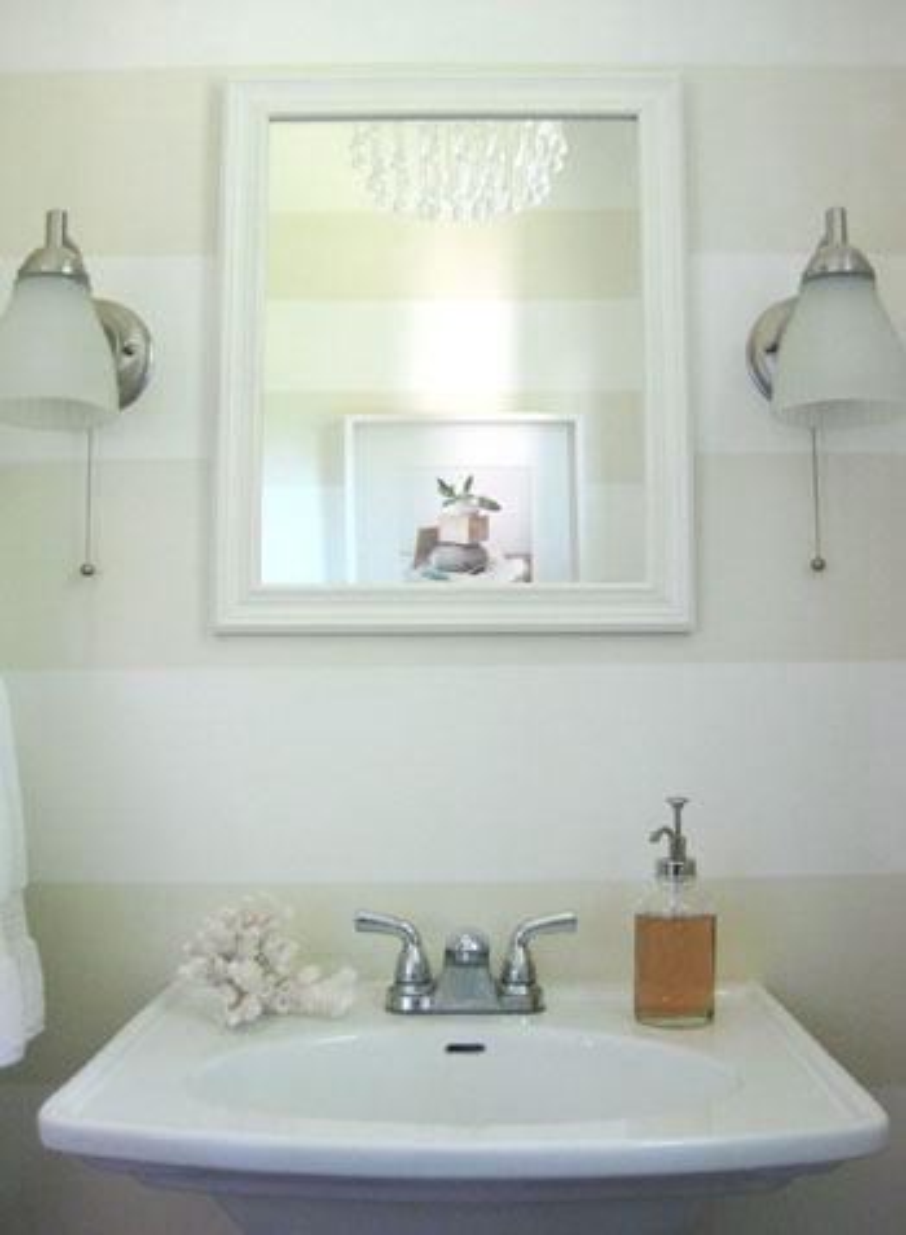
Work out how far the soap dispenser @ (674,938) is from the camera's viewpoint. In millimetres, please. Estimated at 1861 millimetres.
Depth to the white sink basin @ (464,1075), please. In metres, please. The camera is 1.831 metres from the white sink basin @ (464,1075).
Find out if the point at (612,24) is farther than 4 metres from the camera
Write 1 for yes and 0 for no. 0
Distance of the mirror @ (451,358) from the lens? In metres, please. Looks like 2.027 metres.
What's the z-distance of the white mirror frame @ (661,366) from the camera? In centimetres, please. I'd estimate 202.5 centimetres.
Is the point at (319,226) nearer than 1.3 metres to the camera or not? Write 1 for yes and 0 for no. 0
